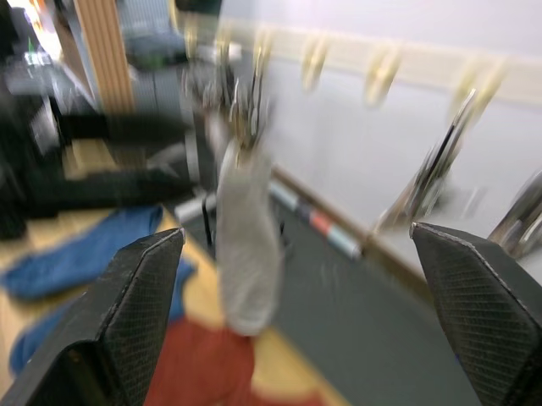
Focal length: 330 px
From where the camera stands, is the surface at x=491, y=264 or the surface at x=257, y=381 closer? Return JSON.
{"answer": "surface at x=491, y=264"}

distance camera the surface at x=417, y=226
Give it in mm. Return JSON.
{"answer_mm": 103}

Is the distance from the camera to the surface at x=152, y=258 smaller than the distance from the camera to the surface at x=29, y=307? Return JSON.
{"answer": true}

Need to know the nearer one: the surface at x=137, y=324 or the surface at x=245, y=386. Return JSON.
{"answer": "surface at x=137, y=324"}

